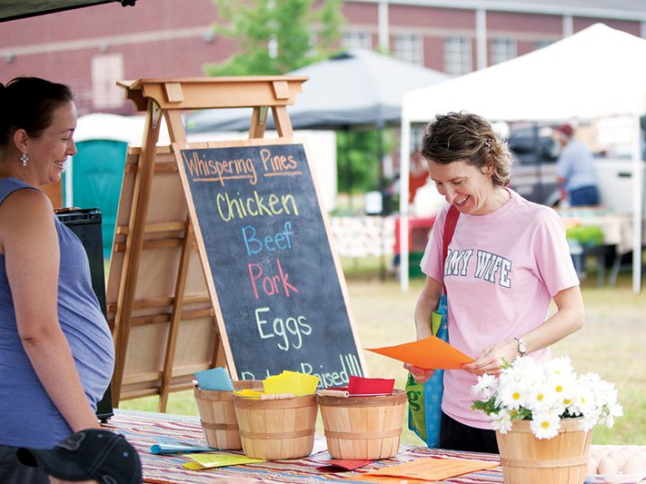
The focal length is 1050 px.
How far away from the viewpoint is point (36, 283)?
2215mm

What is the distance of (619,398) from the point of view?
6.69 metres

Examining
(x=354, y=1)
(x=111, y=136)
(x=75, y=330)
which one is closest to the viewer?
(x=75, y=330)

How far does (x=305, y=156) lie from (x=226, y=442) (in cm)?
203

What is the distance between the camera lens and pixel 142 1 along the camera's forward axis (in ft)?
90.5

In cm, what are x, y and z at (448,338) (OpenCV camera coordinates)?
(36, 28, 301)

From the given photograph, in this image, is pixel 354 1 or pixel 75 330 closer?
pixel 75 330

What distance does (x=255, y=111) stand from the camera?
16.1 ft

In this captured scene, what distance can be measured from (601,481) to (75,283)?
4.25 feet

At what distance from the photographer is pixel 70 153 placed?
2483 mm

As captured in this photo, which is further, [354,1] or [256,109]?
[354,1]

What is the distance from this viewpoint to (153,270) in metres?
4.83

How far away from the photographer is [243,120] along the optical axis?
12862 millimetres

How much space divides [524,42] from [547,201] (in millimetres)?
20496

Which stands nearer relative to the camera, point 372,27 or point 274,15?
point 274,15

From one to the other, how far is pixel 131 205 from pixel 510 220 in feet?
7.40

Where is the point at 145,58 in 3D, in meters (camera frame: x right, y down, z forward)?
(-5.04, -5.22, 29.86)

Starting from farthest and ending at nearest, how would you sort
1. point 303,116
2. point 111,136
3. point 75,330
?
point 111,136, point 303,116, point 75,330

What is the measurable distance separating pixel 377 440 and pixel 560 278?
65cm

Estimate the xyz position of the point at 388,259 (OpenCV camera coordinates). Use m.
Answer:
(0.97, 0.26, 15.54)

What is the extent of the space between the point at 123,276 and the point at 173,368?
2.06 ft

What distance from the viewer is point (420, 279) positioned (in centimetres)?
1356

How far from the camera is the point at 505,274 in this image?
283 cm
